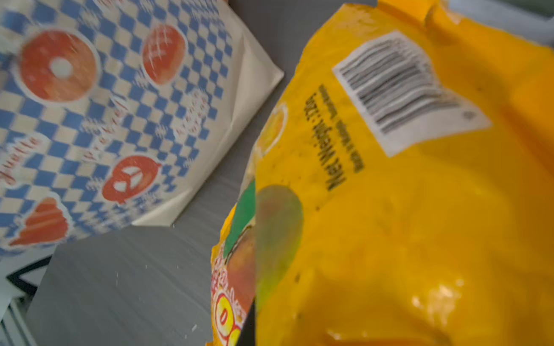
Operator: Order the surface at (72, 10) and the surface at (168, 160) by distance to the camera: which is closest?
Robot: the surface at (72, 10)
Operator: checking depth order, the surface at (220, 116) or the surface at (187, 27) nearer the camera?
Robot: the surface at (187, 27)
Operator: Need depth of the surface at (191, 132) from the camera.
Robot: 342mm
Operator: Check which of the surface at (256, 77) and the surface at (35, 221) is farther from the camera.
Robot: the surface at (256, 77)
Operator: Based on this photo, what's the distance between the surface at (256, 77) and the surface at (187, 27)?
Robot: 107mm
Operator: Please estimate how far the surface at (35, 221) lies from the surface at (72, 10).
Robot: 175mm
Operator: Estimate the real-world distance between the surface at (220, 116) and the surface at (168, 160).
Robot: 76mm
